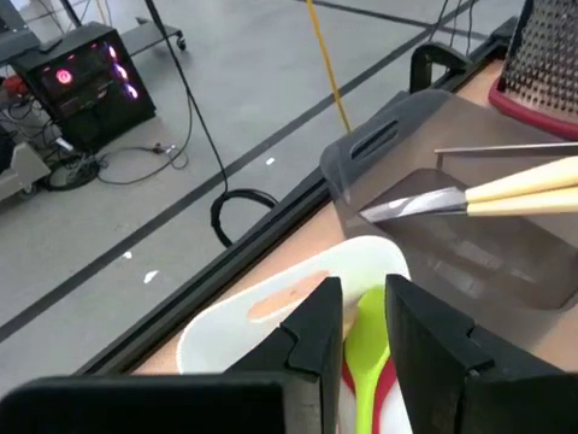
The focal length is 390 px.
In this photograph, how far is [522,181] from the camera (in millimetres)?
258

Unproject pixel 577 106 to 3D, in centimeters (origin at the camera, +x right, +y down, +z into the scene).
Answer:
(27.0, -10.4, 34.2)

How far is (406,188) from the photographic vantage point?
35.8cm

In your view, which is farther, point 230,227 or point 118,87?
point 118,87

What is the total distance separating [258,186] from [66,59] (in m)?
1.178

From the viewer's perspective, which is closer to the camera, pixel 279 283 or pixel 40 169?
pixel 279 283

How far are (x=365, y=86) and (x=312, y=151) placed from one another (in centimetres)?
62.9

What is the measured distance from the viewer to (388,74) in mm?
2225

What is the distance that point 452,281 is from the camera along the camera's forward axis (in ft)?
0.955

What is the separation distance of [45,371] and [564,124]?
1.585m

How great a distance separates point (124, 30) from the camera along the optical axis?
315.2cm

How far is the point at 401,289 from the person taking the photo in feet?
0.297

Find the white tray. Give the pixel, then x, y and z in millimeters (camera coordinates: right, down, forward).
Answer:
(241, 332), at (-28, 70, 240)

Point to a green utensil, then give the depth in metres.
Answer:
(367, 344), 0.234 metres

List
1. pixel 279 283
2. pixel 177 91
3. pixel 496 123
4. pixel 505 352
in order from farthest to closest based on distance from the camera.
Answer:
pixel 177 91 → pixel 496 123 → pixel 279 283 → pixel 505 352

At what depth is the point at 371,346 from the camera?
230 millimetres

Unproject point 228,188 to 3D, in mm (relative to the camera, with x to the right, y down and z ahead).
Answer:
(-269, -128, 1795)

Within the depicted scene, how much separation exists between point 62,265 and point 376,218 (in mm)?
1698

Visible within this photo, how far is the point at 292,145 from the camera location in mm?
1917
